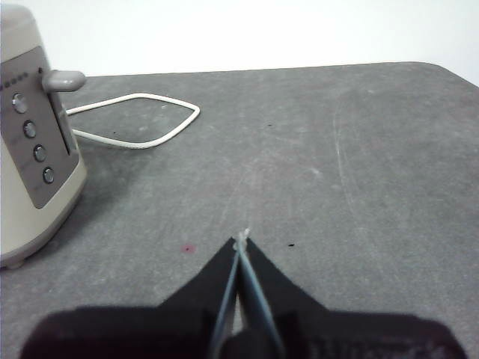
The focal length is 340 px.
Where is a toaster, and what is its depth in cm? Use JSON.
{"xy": [43, 172], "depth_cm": 27.3}
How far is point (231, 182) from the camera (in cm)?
37.2
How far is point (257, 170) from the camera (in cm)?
39.1
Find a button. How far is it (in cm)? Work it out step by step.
Location: (19, 101)
Edges: (19, 93), (19, 113)
Size in pixels = 113 - 93 = 20 px
Physical size ≈ 1.4 cm
Distance from the camera = focal length × physical size / size in pixels = 340 × 1.4 / 20 = 23.8 cm
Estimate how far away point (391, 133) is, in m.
0.455
